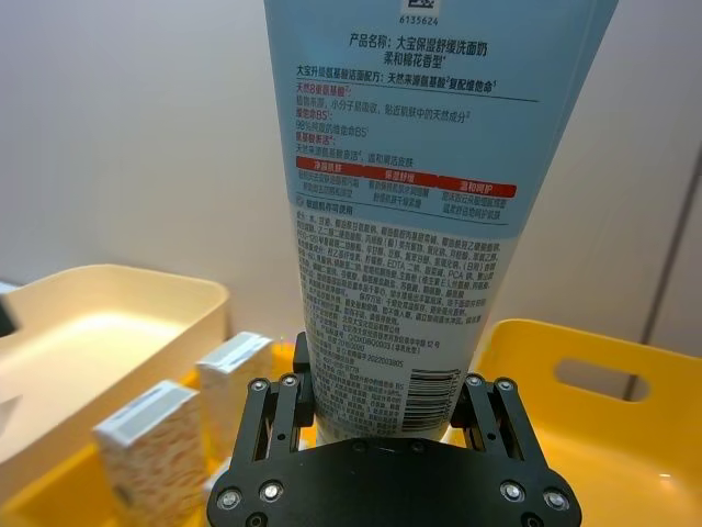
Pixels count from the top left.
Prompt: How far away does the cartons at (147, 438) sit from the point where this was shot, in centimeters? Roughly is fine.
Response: 28 centimeters.

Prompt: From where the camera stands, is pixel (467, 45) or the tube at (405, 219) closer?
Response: Pixel (467, 45).

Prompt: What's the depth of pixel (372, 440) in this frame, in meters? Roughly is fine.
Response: 0.12 meters.

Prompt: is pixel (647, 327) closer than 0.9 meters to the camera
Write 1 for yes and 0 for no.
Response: 1

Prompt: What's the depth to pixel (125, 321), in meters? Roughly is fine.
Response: 0.60 meters.

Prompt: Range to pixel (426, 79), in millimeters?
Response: 83 millimeters.

